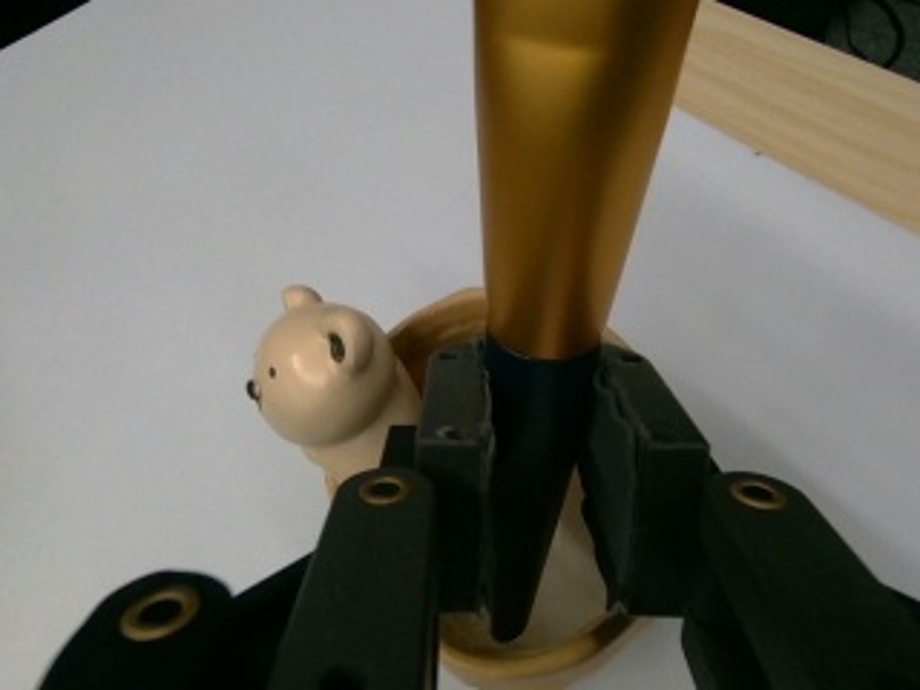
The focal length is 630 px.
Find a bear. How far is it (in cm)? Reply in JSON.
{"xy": [329, 386], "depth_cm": 10.5}
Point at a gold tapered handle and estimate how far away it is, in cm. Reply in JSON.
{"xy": [579, 58], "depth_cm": 5.7}
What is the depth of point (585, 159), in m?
0.07
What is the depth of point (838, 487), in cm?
17.7
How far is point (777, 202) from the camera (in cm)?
23.2
